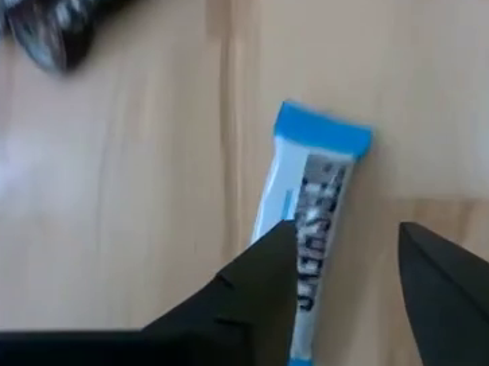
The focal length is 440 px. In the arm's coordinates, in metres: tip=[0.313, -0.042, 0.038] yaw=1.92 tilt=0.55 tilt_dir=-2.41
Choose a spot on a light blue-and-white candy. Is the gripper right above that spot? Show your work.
Light blue-and-white candy: pixel (317, 193)
Spot straight below the gripper: (368, 238)
Error right in the picture ≈ -0.016 m
Error up in the picture ≈ 0.015 m
Picture right, in the arm's axes = (cos(yaw), sin(yaw)) = (cos(1.92), sin(1.92)) = (-0.342, 0.940)
Picture up, in the arm's axes = (-sin(yaw), cos(yaw)) = (-0.940, -0.342)
Move = error right · picture right + error up · picture up = -0.016 · (-0.342, 0.940) + 0.015 · (-0.940, -0.342) = (-0.009, -0.020) m
New position = tip + move = (0.313, -0.042) + (-0.009, -0.020) = (0.304, -0.062) m
Length of the move = √((-0.009)² + (-0.020)²) = 0.022 m
Lined up (within 0.02 m)? 0.022 ≥ 0.02, so no
